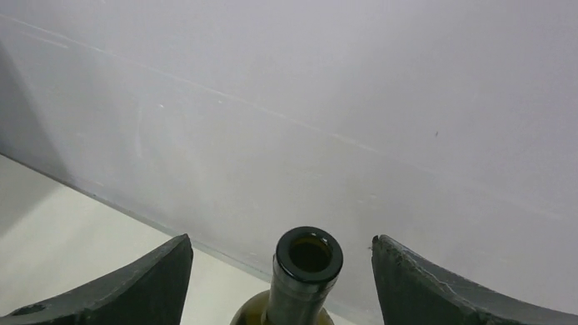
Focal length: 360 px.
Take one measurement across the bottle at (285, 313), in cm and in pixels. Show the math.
Physical span ≈ 6.0 cm
Edge pixels: (237, 311), (328, 316)
Apparent span = √((328 - 237)² + (316 - 311)²) = 91 px
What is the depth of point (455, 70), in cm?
23.3
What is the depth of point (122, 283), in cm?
9.3
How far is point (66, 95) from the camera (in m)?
0.423
